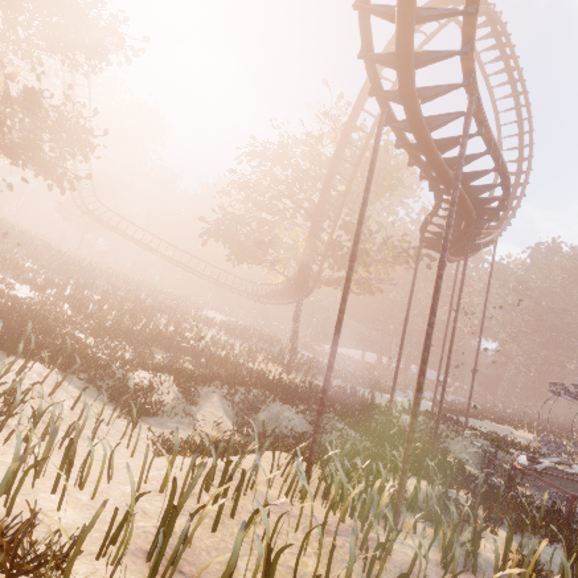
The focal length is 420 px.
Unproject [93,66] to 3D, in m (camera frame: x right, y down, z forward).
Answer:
(-10.59, -12.11, 24.07)

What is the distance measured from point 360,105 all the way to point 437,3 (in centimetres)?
595

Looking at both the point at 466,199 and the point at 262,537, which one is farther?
the point at 466,199

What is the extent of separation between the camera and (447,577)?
5106 mm

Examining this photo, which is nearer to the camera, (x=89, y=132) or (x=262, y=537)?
(x=262, y=537)

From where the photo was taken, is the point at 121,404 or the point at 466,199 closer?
the point at 466,199

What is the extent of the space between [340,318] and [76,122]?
18723mm

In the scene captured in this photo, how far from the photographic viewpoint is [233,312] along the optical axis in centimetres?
6122

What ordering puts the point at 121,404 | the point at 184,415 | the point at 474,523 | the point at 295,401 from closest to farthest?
the point at 474,523 → the point at 121,404 → the point at 184,415 → the point at 295,401

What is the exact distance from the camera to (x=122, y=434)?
11.7 meters

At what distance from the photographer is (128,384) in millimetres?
14635

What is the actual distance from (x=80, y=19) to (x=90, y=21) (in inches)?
17.0

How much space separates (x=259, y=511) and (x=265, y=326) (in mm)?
56523

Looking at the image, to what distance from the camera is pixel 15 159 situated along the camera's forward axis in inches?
818

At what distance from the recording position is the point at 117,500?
6.43m

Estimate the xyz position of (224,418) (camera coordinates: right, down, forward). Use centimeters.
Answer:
(-230, 475, 1553)

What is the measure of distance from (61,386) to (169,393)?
11.0 ft

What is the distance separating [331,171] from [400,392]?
32491mm

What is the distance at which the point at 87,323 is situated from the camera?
20735 millimetres

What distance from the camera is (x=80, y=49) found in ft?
71.0

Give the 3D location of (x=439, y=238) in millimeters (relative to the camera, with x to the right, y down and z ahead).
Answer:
(6116, -1999, 16711)

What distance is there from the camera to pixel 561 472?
748 inches

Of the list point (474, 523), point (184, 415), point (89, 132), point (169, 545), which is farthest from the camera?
point (89, 132)
